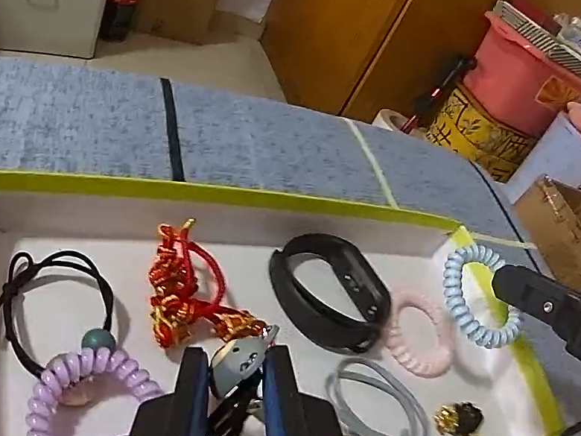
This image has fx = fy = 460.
Question: Where would the green bead at (97, 340) land, bottom or top, once the image is given a quarter-turn counterclockwise?
Answer: bottom

Question: In image coordinates where x increases rightward, what sign, negative or positive, does the horizontal displacement from the green bead at (97, 340) to the black wristband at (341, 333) have?
Answer: positive

